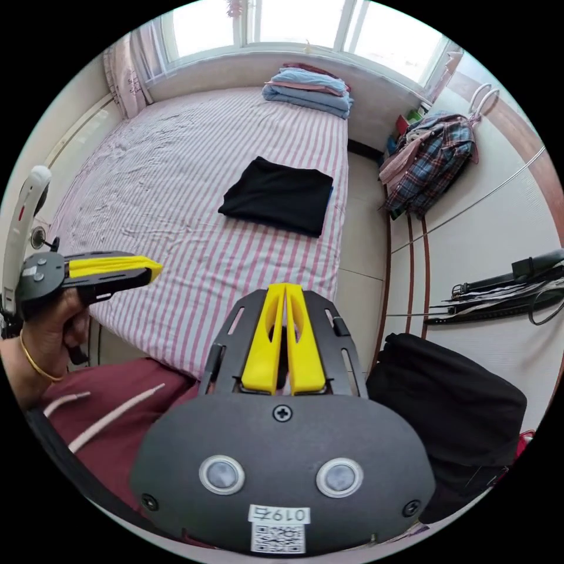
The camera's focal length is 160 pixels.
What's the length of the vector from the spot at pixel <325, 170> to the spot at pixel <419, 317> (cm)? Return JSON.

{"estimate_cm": 88.8}

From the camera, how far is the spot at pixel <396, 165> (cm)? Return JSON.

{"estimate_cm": 70.0}

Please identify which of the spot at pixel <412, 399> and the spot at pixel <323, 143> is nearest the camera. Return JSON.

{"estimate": "spot at pixel <412, 399>"}

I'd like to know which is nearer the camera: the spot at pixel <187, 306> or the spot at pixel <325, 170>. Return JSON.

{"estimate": "spot at pixel <187, 306>"}

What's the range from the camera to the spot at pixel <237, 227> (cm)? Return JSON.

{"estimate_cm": 52.3}

